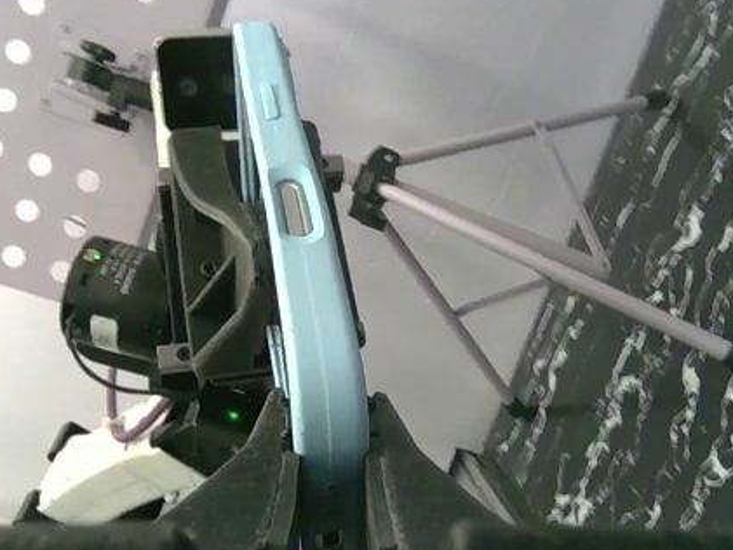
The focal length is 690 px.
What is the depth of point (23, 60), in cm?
58.0
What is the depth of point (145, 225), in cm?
61.7
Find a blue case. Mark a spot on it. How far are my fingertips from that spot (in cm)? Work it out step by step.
Where the fingertips would meet: pixel (338, 407), depth ≈ 14.9 cm
Blue case: pixel (316, 348), depth ≈ 11.2 cm
Ahead = object depth − fingertip depth = 11.2 − 14.9 = -3.7 cm
Right of the fingertips ≈ -0.3 cm
Down from the fingertips ≈ -1.4 cm
Distance = √(ahead² + right² + down²) = √((-3.7)² + (-0.3)² + (-1.4)²) = 4.0 cm
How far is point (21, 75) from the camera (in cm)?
58.2
